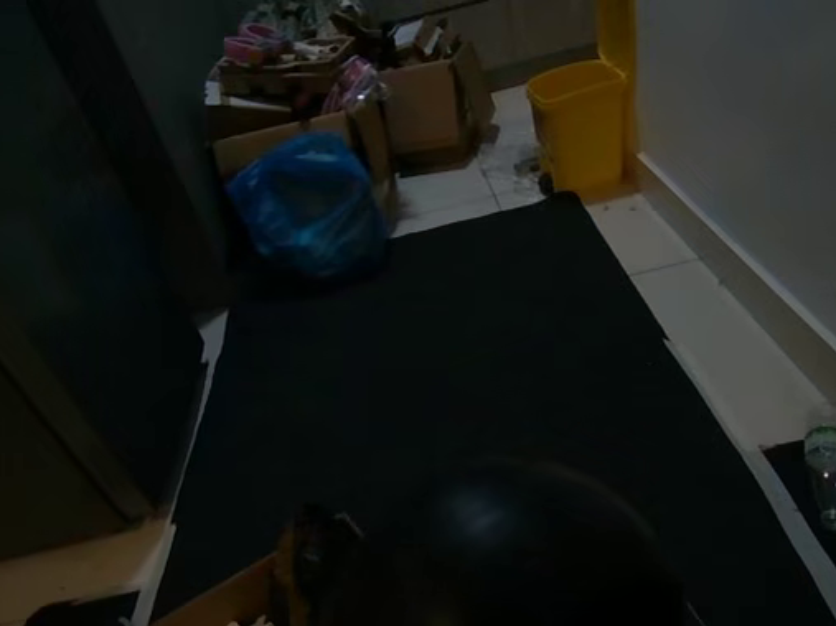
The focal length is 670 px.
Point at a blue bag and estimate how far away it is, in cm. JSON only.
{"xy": [328, 223], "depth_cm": 151.6}
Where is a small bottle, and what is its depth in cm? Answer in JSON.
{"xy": [831, 453], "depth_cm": 89.5}
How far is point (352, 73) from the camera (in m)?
1.630
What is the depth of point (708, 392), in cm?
107.8
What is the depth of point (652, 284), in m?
1.337
